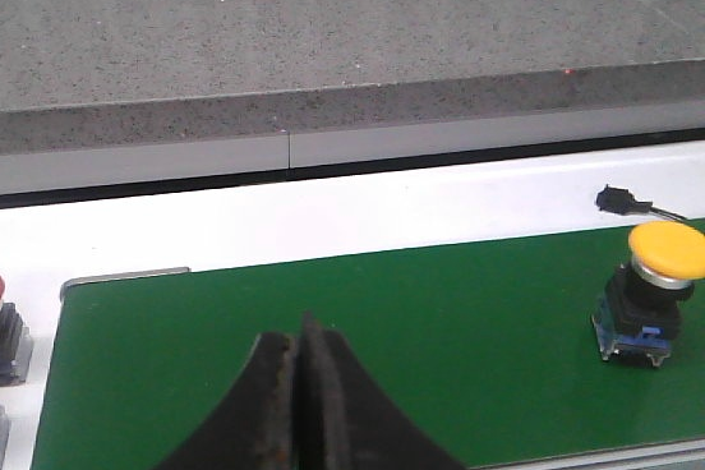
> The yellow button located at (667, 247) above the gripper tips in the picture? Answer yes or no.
Yes.
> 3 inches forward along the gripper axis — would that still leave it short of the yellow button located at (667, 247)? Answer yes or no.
Yes.
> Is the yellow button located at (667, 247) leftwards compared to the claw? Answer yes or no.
No.
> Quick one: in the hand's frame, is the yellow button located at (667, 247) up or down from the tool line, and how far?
Down: 1.9 inches.
